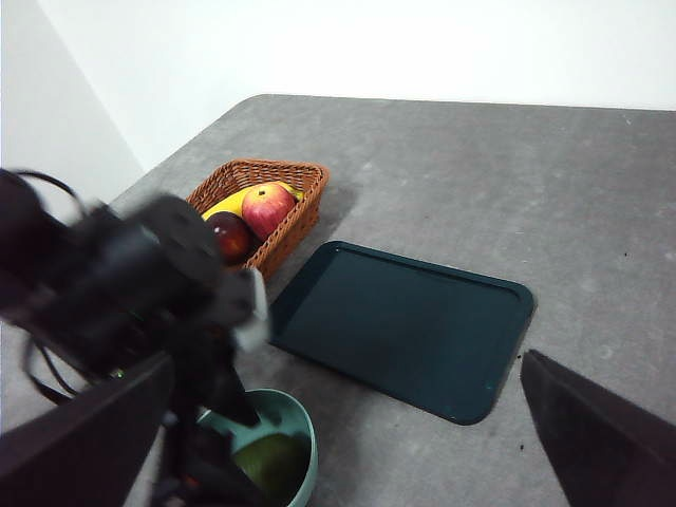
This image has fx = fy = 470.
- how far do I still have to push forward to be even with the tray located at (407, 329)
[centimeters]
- About 32.0 centimeters.
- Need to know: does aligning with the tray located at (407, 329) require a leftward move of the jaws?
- No.
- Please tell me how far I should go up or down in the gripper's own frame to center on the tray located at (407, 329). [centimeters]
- Down: 17.7 centimeters.
